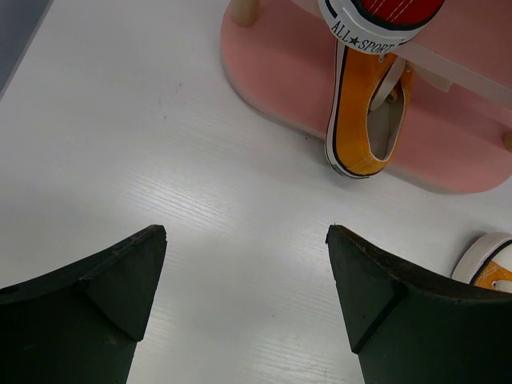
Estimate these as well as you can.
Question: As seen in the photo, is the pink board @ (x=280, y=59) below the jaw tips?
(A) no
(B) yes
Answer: (A)

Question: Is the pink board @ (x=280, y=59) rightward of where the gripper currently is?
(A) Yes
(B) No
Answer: (A)

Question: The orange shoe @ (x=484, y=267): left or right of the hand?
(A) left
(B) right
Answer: (B)

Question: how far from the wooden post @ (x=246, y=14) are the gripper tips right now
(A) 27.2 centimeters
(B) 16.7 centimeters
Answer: (A)

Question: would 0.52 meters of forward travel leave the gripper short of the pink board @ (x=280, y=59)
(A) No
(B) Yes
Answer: (A)

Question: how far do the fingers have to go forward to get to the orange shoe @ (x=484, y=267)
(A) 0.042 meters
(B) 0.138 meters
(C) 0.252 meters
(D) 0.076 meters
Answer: (D)

